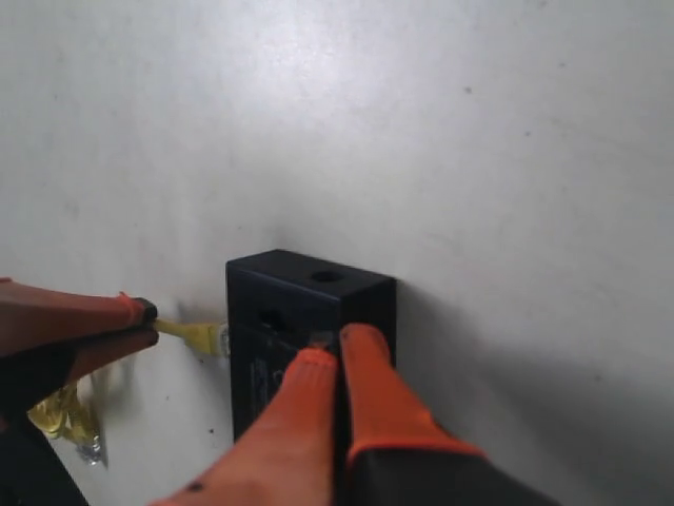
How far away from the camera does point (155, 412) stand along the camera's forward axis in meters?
0.297

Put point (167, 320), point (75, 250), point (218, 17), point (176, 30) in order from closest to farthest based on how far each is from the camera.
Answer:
1. point (218, 17)
2. point (176, 30)
3. point (167, 320)
4. point (75, 250)

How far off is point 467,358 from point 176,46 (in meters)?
0.182

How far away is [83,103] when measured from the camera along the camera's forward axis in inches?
12.38

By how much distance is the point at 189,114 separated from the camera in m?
0.233

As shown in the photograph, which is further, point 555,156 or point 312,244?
point 312,244

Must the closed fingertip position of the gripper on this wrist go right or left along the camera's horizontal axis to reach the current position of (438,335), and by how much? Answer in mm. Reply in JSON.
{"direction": "right", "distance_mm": 28}

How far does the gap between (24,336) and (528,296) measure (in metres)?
0.170

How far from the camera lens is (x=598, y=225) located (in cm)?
11.8

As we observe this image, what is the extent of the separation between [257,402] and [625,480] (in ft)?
0.333

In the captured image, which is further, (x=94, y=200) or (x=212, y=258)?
(x=94, y=200)

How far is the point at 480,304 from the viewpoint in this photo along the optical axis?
141 millimetres

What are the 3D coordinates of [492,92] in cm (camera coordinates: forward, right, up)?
(13.1, 3.9, 3.5)

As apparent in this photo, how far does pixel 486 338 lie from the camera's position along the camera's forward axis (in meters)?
0.142

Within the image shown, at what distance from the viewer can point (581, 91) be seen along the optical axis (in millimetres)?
117

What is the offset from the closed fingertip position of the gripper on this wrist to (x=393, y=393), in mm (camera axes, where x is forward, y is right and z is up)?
(-31, 8, 6)

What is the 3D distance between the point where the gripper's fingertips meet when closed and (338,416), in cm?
1.6

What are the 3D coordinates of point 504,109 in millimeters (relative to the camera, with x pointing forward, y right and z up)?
(130, 42, 30)

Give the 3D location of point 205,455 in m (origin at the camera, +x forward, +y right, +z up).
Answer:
(0.261, -0.065, -0.112)

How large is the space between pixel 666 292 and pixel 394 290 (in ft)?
0.233

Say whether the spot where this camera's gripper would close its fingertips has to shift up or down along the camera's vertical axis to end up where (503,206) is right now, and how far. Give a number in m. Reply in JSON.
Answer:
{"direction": "up", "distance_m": 0.040}

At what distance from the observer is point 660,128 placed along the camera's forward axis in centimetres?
10.7

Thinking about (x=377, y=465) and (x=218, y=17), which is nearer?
(x=377, y=465)

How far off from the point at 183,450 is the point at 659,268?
0.249 meters

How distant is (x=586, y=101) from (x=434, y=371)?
3.33 inches

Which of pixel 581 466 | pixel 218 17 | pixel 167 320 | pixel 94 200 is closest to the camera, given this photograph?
pixel 581 466

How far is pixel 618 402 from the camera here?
11.9cm
